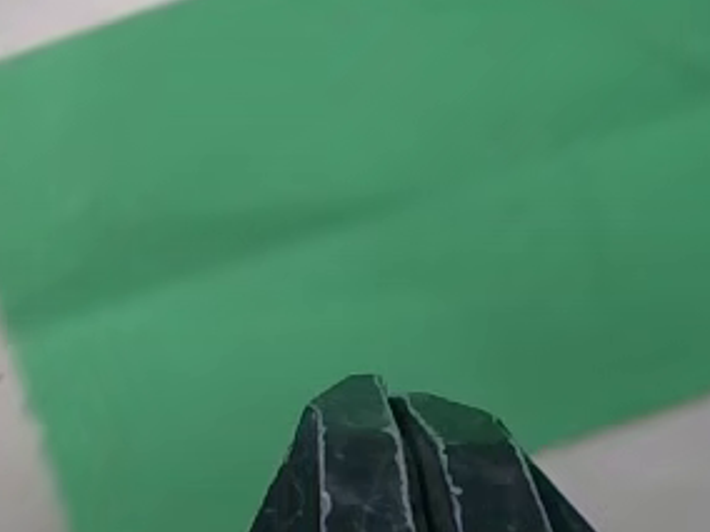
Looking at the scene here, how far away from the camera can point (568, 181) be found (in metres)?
0.129

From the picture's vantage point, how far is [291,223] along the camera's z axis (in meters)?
0.130

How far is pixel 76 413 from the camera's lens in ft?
0.416

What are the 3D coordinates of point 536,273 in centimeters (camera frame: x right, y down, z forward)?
(2.3, 0.1, 12.4)

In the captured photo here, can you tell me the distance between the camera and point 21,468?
0.126m

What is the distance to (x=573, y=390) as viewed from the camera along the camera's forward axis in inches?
4.68

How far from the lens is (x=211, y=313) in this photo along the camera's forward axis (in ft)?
0.418

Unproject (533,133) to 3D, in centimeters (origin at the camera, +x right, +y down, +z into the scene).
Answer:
(2.4, -1.8, 13.1)

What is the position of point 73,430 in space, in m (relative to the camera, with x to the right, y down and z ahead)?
(-0.037, 0.022, 0.126)

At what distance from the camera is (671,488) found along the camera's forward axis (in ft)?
0.381

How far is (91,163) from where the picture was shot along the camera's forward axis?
0.140 meters

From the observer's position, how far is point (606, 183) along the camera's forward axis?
0.128m
